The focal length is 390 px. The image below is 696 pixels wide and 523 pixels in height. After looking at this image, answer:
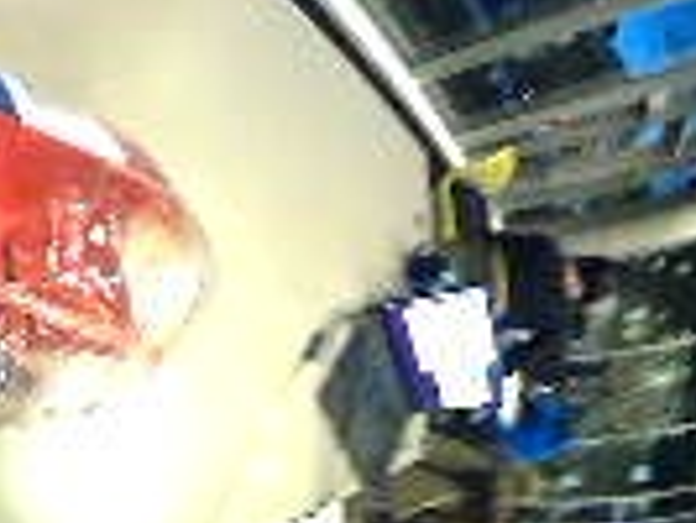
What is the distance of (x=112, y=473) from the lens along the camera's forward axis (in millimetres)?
336

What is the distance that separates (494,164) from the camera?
254.2 cm

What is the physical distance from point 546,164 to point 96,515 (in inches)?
204.80

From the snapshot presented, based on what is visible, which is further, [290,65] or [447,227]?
[447,227]

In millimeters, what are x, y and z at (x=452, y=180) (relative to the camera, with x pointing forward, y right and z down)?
(2532, 674, -486)

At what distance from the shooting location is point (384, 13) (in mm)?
2654

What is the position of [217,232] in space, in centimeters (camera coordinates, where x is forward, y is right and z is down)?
(49.6, -16.7, -3.5)

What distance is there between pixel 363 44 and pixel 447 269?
5.584ft

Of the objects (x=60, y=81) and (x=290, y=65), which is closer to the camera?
(x=60, y=81)

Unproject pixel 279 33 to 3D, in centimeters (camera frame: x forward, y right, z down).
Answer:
(68.4, -11.2, -43.9)

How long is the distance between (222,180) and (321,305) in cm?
29.6

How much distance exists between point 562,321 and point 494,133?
8.959 ft

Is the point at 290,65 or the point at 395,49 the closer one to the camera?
the point at 290,65

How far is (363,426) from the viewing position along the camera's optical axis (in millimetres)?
789

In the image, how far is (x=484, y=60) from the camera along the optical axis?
113.33 inches

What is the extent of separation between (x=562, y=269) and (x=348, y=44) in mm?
1694

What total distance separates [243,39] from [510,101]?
154.08 inches

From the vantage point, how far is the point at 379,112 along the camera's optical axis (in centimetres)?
109.8

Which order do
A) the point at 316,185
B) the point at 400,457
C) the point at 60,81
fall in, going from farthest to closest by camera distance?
the point at 400,457
the point at 316,185
the point at 60,81

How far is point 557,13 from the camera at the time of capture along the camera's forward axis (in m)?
2.491

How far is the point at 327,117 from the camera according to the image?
80.7 cm

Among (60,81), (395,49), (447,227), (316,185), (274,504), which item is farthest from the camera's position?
(395,49)

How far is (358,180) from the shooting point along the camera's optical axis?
35.49 inches
